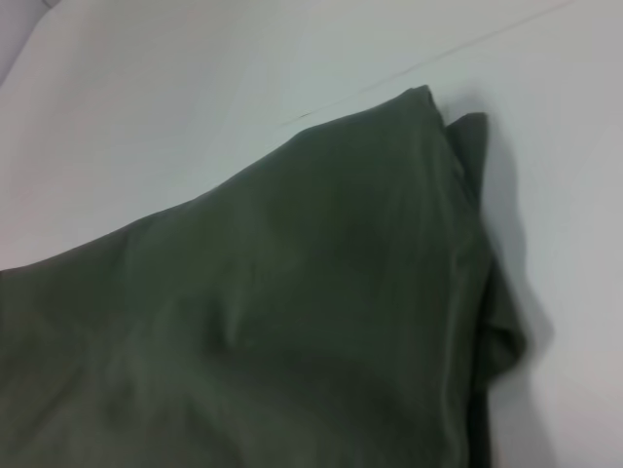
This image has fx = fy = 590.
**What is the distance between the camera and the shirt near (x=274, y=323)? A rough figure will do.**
30 cm.

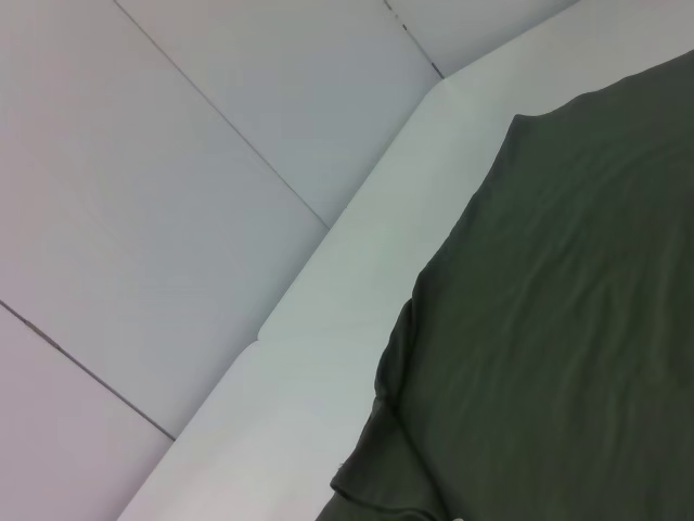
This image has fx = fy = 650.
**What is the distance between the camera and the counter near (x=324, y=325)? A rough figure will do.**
75 cm.

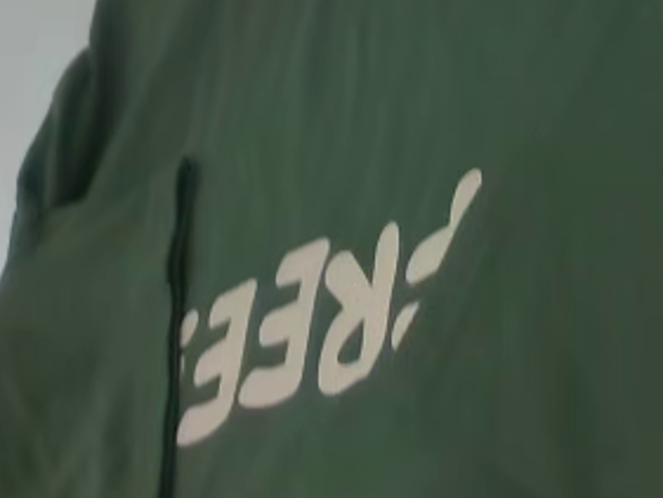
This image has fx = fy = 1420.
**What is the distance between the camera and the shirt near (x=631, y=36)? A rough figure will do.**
35 cm.

